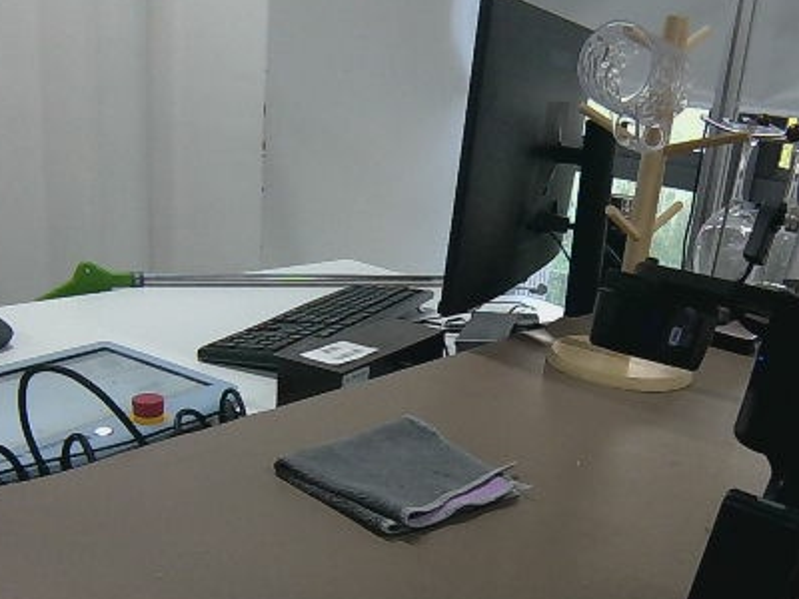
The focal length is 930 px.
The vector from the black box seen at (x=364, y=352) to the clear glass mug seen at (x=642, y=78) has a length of 41.0 cm.
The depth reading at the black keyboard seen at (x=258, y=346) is 112.0 cm.
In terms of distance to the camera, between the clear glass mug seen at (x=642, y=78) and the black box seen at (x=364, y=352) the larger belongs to the black box.
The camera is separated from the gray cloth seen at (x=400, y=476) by 61.5 cm.
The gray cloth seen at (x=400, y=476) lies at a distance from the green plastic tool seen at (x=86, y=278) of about 95.9 cm.
